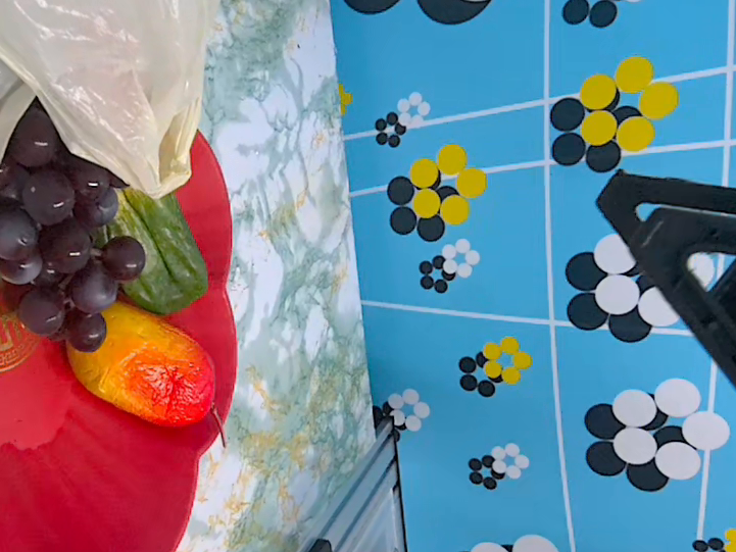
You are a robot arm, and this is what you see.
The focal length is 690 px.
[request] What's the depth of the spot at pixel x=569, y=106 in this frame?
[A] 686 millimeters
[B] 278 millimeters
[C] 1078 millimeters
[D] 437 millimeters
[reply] A
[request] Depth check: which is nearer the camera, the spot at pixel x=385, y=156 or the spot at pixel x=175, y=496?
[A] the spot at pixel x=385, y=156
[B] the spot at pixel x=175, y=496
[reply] B
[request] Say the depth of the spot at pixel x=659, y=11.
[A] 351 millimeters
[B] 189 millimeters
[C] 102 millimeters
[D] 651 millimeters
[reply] D
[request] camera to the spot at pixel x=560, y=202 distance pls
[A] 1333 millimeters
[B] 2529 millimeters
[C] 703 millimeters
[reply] C
